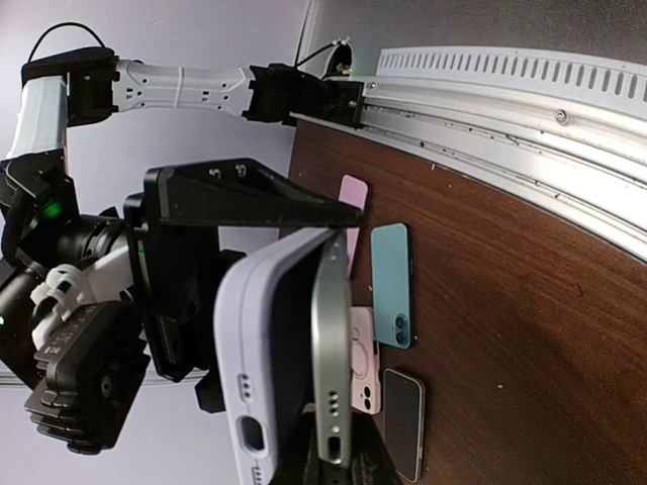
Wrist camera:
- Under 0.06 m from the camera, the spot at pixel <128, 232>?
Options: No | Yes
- No
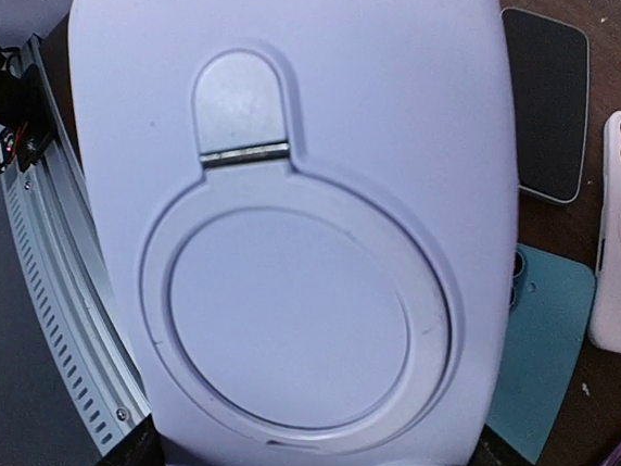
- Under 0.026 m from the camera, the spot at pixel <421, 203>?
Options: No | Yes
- No
